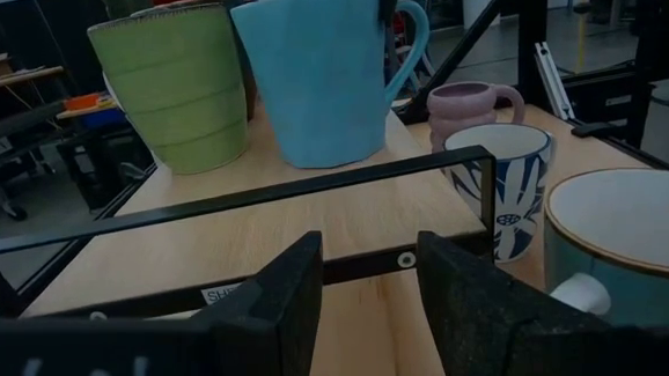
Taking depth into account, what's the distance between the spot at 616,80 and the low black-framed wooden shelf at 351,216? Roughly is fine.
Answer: They're about 29 in apart.
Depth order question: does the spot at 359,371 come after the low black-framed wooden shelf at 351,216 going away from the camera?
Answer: yes
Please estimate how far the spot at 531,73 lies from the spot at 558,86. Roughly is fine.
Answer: It's about 2 in.
